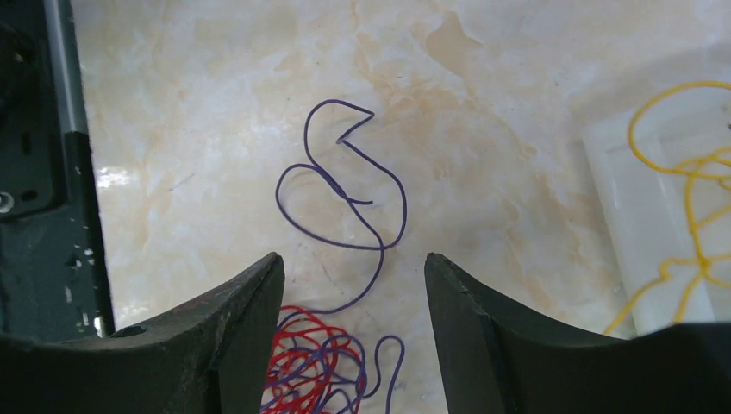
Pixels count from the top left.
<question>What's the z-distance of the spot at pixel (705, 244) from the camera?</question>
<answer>7.5 in.</answer>
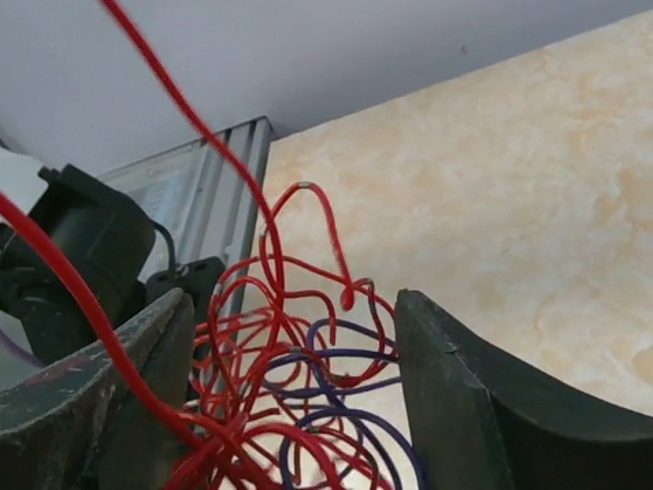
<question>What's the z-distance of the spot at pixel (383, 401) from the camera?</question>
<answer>12.9 in.</answer>
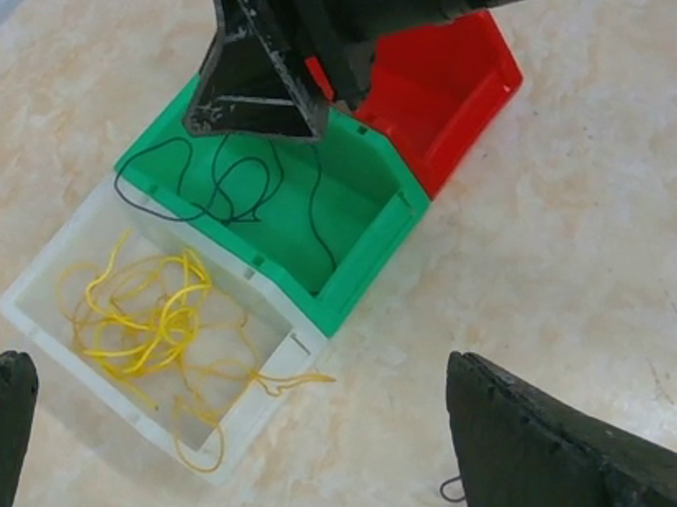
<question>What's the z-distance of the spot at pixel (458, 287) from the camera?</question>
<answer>20.3 in.</answer>
